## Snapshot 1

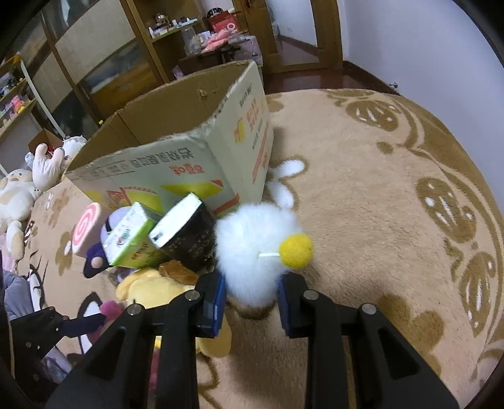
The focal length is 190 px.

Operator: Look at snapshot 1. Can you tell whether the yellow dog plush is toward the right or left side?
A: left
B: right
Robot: A
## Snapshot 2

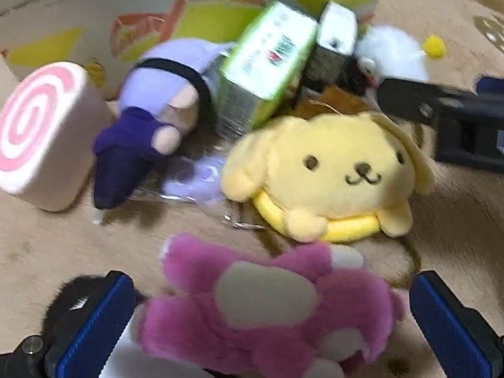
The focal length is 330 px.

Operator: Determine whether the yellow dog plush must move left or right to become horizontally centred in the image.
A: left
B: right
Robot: A
